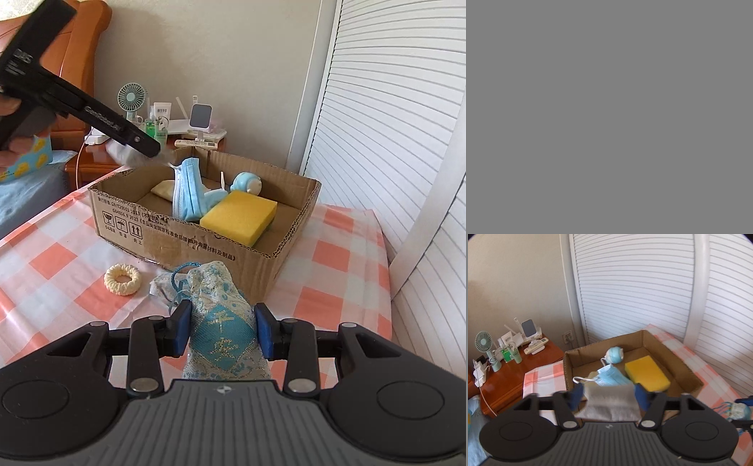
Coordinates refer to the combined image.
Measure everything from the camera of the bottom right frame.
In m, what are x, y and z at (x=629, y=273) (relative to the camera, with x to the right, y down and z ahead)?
(0.089, -0.344, 0.501)

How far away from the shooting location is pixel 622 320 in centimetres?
68.6

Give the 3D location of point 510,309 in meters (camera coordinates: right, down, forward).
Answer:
(-0.576, -0.253, 0.592)

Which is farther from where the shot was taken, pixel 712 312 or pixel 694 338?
pixel 694 338

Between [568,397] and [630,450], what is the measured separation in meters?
0.067

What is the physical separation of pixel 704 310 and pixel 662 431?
43.1 centimetres

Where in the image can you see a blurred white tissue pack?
[610,403]

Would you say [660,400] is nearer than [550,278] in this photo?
Yes

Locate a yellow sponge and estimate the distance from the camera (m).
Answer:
[647, 373], 0.282 m

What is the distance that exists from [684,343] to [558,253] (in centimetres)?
88.0

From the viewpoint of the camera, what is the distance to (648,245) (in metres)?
0.362

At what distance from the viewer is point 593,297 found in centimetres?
75.6

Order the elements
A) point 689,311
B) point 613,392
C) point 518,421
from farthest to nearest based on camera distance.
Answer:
1. point 689,311
2. point 613,392
3. point 518,421

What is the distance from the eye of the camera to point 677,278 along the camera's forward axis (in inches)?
14.39

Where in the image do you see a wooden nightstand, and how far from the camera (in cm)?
[503,376], 44.5 cm

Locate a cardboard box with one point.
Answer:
(678, 362)

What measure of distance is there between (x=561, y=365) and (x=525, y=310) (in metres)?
0.541

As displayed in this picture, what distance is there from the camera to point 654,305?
50.4 cm

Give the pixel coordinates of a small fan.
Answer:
[483,341]

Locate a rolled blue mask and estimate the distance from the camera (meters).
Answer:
[614,355], 0.343 meters

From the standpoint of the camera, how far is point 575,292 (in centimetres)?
84.4

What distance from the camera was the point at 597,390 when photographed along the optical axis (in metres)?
0.125

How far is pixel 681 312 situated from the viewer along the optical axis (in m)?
0.429
